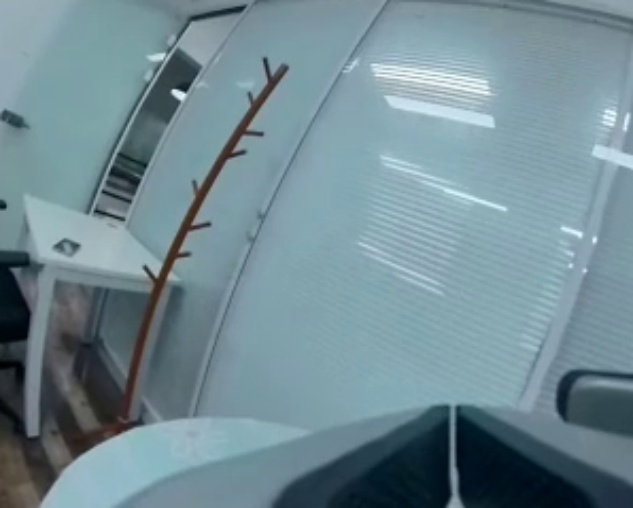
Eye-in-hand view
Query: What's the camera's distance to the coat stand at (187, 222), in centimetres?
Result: 114.3 cm
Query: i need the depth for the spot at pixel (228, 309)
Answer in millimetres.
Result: 1282 mm
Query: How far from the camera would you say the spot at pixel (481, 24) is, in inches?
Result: 38.3 in
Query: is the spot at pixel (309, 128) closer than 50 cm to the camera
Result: No
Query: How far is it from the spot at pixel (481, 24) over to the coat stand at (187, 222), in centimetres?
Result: 130.2 cm
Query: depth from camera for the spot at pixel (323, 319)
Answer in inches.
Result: 41.3 in
